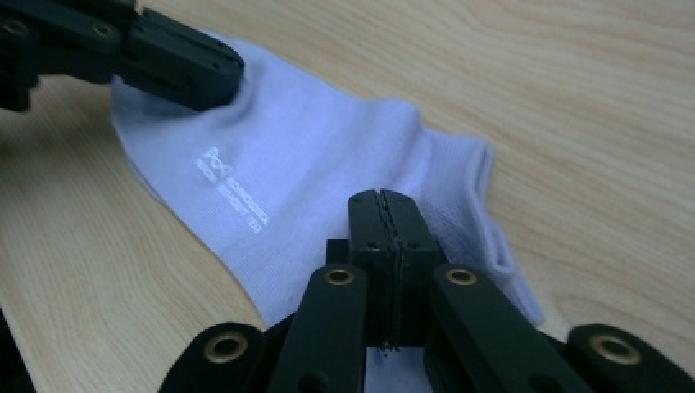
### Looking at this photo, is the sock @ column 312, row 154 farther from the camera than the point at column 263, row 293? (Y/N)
Y

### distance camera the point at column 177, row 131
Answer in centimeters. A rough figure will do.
Maybe 16cm.

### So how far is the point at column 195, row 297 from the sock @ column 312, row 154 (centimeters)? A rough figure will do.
Approximately 6cm.

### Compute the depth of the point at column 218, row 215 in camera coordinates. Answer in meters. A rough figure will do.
0.12m from the camera.

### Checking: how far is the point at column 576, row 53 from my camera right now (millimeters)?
Looks like 149mm.

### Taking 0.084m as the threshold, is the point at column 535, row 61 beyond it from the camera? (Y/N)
Y

